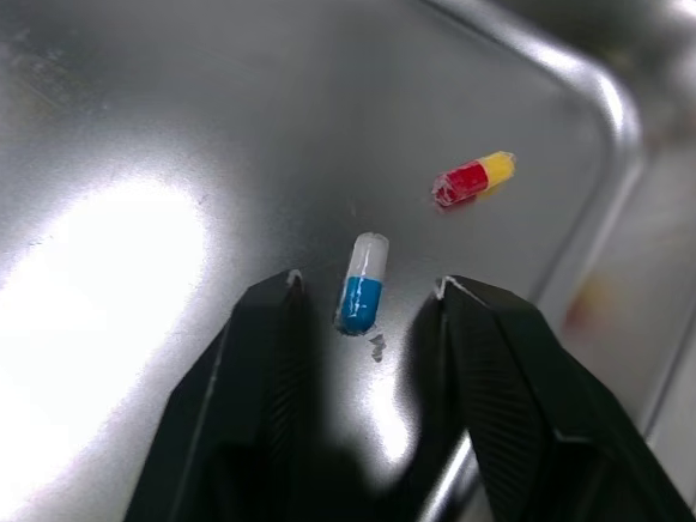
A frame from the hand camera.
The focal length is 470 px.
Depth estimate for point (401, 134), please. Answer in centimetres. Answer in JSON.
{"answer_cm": 12.0}

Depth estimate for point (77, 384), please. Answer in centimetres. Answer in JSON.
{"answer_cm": 9.4}

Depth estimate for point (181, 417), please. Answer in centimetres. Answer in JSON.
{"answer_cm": 6.2}

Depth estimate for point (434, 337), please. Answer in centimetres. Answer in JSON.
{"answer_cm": 10.6}

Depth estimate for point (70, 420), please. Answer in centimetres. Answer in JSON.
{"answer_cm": 9.2}

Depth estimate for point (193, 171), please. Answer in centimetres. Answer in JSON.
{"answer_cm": 11.1}

